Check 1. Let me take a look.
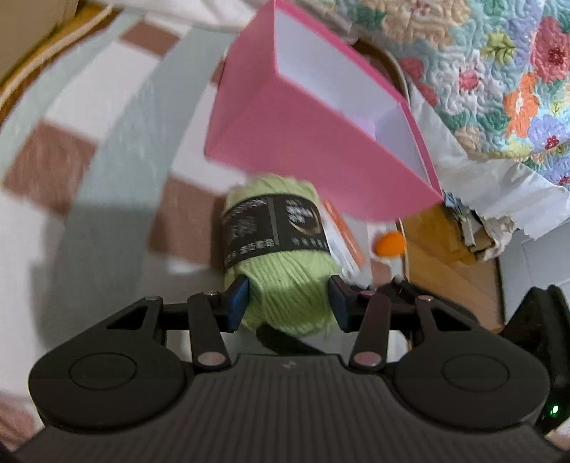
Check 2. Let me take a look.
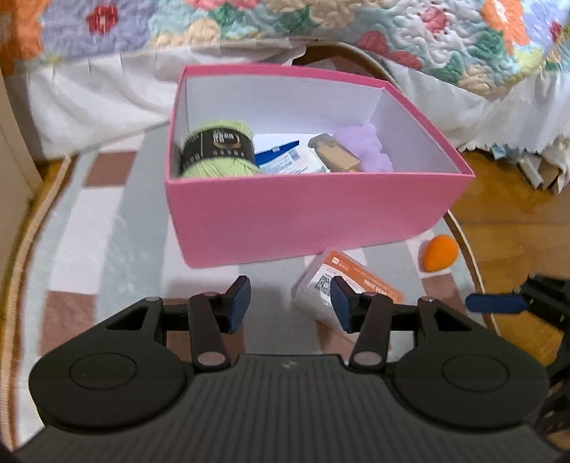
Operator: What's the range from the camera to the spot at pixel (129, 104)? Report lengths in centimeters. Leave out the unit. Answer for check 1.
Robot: 19.1
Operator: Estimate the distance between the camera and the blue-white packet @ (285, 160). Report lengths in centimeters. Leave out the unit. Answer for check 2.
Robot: 27.3
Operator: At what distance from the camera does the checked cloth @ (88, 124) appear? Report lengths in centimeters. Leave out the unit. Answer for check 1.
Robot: 15.9
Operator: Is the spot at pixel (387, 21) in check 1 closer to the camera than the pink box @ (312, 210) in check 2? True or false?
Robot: False
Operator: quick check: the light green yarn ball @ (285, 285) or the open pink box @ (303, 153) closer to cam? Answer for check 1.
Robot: light green yarn ball
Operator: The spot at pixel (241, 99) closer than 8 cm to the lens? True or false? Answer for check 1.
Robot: False
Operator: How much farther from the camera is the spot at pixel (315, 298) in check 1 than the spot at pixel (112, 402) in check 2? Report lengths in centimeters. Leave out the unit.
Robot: 10.5
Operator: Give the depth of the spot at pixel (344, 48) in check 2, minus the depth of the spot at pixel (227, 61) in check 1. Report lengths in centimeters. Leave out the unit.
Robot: 5.9
